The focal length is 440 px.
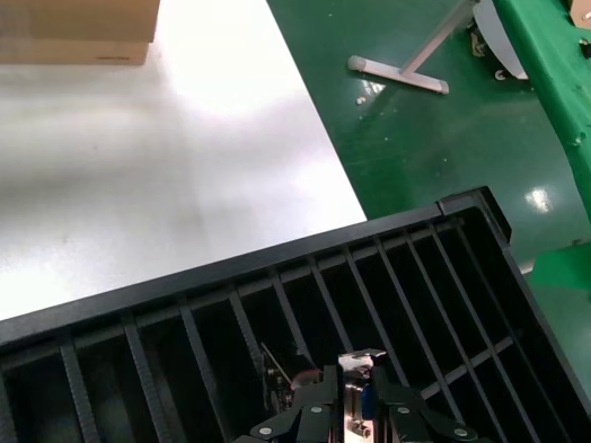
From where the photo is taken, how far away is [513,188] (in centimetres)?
198.3

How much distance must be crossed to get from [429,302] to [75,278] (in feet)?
1.13

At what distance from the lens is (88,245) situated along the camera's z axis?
44.9 cm

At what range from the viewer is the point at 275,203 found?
559 mm

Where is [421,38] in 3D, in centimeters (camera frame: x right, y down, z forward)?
(63.0, -91.5, 216.9)

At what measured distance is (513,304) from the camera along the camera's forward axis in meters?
0.47

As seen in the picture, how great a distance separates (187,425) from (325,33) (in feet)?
5.88

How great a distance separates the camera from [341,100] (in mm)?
1741

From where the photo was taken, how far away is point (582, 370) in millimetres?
1705

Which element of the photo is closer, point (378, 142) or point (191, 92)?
point (191, 92)

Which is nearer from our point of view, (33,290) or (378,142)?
(33,290)

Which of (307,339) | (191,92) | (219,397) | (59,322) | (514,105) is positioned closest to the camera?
(59,322)

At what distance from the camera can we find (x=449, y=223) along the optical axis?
0.48m

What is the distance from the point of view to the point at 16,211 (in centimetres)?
43.5

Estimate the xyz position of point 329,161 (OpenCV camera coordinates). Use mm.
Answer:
(49, -84, 623)

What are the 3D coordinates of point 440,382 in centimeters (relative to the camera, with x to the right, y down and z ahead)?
(13.3, 14.8, 39.5)

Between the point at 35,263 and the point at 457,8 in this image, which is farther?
the point at 457,8

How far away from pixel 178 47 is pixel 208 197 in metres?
0.22

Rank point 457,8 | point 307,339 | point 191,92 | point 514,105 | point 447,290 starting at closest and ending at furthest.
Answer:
1. point 307,339
2. point 447,290
3. point 191,92
4. point 457,8
5. point 514,105

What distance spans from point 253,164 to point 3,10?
288 millimetres

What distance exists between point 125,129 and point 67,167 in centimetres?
8.0

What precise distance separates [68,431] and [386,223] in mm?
321

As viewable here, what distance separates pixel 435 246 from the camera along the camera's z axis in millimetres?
463
